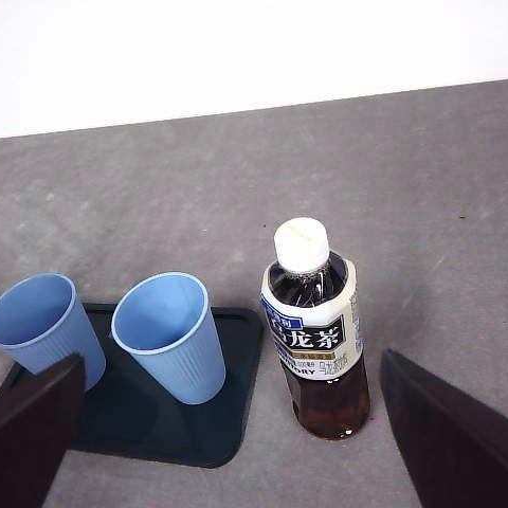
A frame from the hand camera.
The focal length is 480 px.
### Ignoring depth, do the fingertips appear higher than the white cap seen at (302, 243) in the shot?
No.

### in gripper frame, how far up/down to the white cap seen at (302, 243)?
You'd move 2.1 cm down.

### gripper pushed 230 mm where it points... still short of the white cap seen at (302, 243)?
No

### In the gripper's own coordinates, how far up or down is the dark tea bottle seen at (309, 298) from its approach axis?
It's 5.5 cm down in the gripper's frame.

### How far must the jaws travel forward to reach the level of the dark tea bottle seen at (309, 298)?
It's 14.7 cm.

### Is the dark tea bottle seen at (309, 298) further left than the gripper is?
No

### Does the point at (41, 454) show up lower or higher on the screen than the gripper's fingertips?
In the image, the point at (41, 454) appears lower than the gripper's fingertips.

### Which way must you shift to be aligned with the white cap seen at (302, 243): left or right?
Right, judging by the image.

